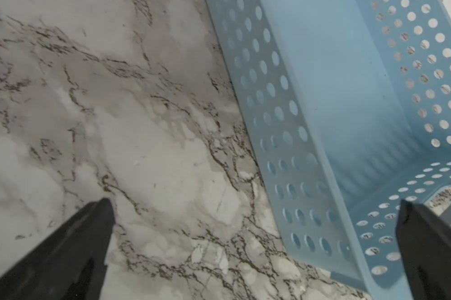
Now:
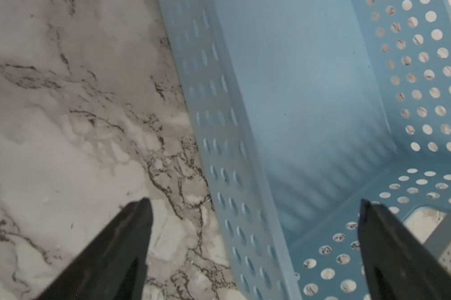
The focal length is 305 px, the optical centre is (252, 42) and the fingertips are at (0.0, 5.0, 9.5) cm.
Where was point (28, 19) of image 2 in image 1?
[121, 27]
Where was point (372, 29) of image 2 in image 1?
[384, 41]
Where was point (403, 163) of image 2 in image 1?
[426, 160]
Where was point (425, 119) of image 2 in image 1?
[440, 115]
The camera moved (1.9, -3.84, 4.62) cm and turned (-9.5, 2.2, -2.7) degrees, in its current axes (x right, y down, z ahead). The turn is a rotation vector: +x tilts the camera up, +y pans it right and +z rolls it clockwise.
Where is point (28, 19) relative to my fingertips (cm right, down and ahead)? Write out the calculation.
Match in image 1: (121, 27)
Lens distortion: small
Corrected for the turn = (121, 27) rotated by (9.5, -2.2, 2.7) degrees = (106, -32)
Shift in x = 106 - 28 = 78 px
Pixels from centre = 106 - 252 = -146 px
Depth = (focal length * move right - pixels from centre * move ahead) / shift = (305 * 1.9 - (-146) * 4.62) / 78 = (579.5 - (-674.52)) / 78 = 1254.02 / 78 = 16.1 cm
Right of the camera = (x - centre x) * depth / focal length = (28 - 252) * 16.1 / 305 = -11.8 cm
Down from the camera = (y - centre y) * depth / focal length = (19 - 42) * 16.1 / 305 = -1.2 cm
From the fingertips = (right, down, depth) - fingertips = (-11.8, -1.2, 16.1) - (0.0, 5.0, 9.5) = (-11.8, -6.2, 6.6) cm
Would the fingertips close on that exact spot? no
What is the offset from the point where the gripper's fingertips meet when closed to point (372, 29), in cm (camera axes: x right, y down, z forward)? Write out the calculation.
Match in image 1: (384, 41)
Lens distortion: small
Corrected for the turn = (384, 41) rotated by (9.5, -2.2, 2.7) degrees = (373, -4)
Shift in y = -4 - 29 = -33 px
Pixels from centre = -4 - 42 = -46 px
Depth = (focal length * move down - pixels from centre * move ahead) / shift = (305 * (-3.84) - (-46) * 4.62) / (-33) = (-1171.2 - (-212.52)) / (-33) = -958.68 / (-33) = 29.1 cm
Right of the camera = (x - centre x) * depth / focal length = (372 - 252) * 29.1 / 305 = 11.4 cm
Down from the camera = (y - centre y) * depth / focal length = (29 - 42) * 29.1 / 305 = -1.2 cm
From the fingertips = (right, down, depth) - fingertips = (11.4, -1.2, 29.1) - (0.0, 5.0, 9.5) = (11.4, -6.2, 19.6) cm
Would the fingertips close on that exact spot? no
